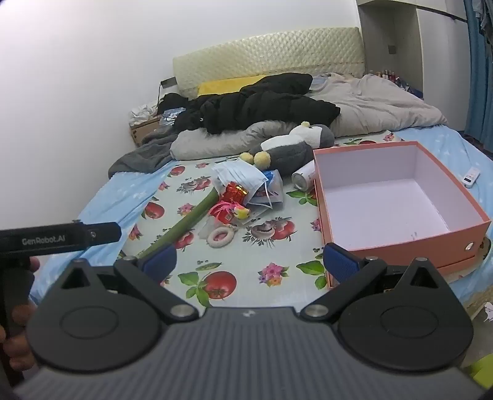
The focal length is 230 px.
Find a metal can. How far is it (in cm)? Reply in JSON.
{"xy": [303, 178], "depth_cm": 59.5}
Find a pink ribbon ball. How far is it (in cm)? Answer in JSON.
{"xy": [223, 212], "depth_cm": 56.6}
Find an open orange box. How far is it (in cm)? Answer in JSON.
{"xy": [401, 197], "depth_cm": 49.5}
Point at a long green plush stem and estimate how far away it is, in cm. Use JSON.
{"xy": [182, 226], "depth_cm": 57.0}
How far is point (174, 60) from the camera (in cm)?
189.4
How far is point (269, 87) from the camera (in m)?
1.017
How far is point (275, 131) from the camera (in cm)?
85.1
